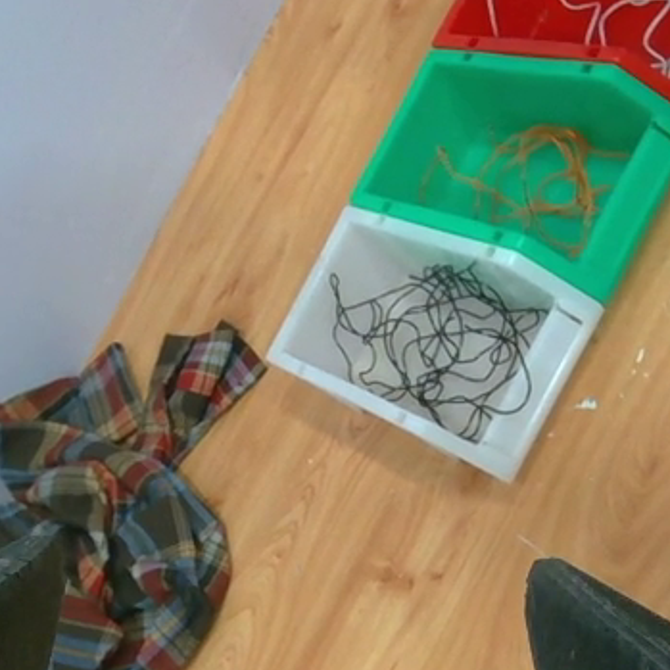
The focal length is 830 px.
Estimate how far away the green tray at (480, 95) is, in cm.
55.5
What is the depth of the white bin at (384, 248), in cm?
55.7
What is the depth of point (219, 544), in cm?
64.4
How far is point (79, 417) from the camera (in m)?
0.775
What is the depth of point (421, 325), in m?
0.584
